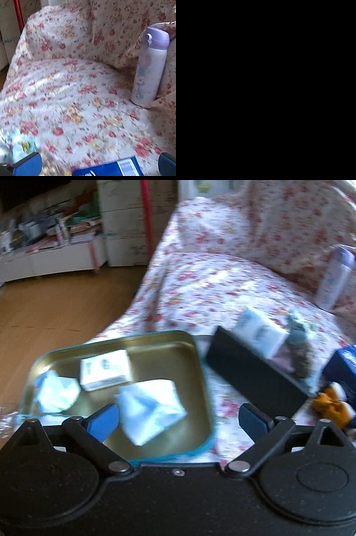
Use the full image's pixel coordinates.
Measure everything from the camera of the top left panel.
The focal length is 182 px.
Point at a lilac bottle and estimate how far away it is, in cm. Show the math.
Position in the image: (150, 66)
Endpoints: (136, 64), (162, 71)
Size in the image = √((162 − 136)² + (71 − 64)²) = 27 px
Actual size ≈ 6.3 cm
Distance = focal length × actual size / size in the image = 182 × 6.3 / 27 = 42.5 cm
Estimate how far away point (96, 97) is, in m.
0.493
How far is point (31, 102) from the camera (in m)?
0.474
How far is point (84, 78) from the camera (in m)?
0.582
